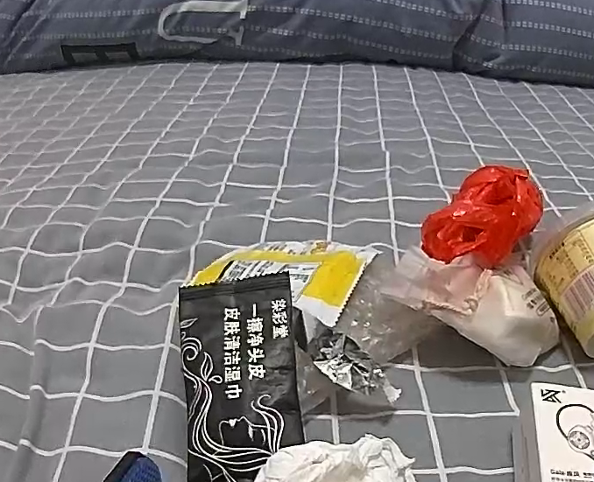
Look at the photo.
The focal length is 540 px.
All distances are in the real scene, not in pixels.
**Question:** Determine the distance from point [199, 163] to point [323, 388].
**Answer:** 32.6 centimetres

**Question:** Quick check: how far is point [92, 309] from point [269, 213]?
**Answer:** 16.2 centimetres

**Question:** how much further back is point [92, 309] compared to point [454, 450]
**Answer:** 9.1 centimetres

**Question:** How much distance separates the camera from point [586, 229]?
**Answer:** 28.0 centimetres

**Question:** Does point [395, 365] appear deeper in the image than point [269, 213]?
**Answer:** no

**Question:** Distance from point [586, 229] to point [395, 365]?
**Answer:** 13.8 centimetres

